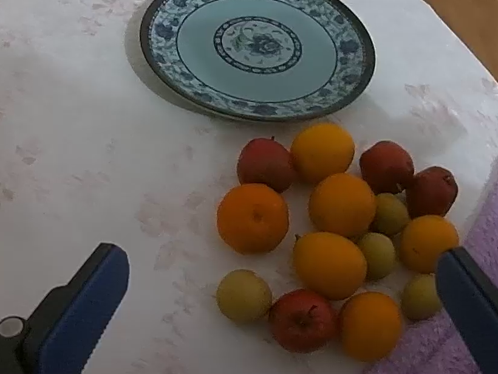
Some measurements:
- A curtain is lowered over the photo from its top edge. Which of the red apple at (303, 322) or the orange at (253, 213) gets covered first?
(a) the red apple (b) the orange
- b
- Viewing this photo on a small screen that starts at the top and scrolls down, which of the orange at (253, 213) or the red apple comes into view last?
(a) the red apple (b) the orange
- a
